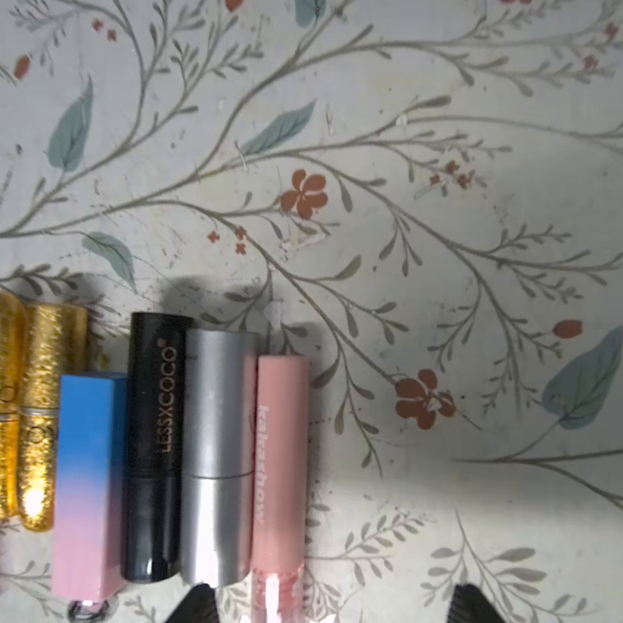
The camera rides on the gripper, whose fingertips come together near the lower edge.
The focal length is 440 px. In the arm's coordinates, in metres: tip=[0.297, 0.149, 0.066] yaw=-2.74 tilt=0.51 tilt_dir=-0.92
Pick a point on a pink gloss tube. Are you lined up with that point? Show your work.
Pink gloss tube: at (281, 493)
Going straight down, the gripper lands at: (363, 524)
Error right in the picture ≈ -0.026 m
Error up in the picture ≈ 0.013 m
Picture right, in the arm's axes = (cos(yaw), sin(yaw)) = (cos(-2.74), sin(-2.74)) = (-0.920, -0.391)
Picture up, in the arm's axes = (-sin(yaw), cos(yaw)) = (0.391, -0.920)
Move = error right · picture right + error up · picture up = -0.026 · (-0.920, -0.391) + 0.013 · (0.391, -0.920) = (0.029, -0.002) m
Goal = tip + move = (0.297, 0.149) + (0.029, -0.002) = (0.326, 0.147) m
Distance to move = √(0.029² + (-0.002)²) = 0.029 m
Lined up (within 0.02 m)? 0.029 ≥ 0.02, so no
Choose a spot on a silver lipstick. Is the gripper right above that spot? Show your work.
Silver lipstick: at (218, 453)
Going straight down, the gripper lands at: (363, 524)
Error right in the picture ≈ -0.044 m
Error up in the picture ≈ 0.025 m
Picture right, in the arm's axes = (cos(yaw), sin(yaw)) = (cos(-2.74), sin(-2.74)) = (-0.920, -0.391)
Picture up, in the arm's axes = (-sin(yaw), cos(yaw)) = (0.391, -0.920)
Move = error right · picture right + error up · picture up = -0.044 · (-0.920, -0.391) + 0.025 · (0.391, -0.920) = (0.050, -0.006) m
Goal = tip + move = (0.297, 0.149) + (0.050, -0.006) = (0.347, 0.143) m
Distance to move = √(0.050² + (-0.006)²) = 0.050 m
Lined up (within 0.02 m)? 0.050 ≥ 0.02, so no
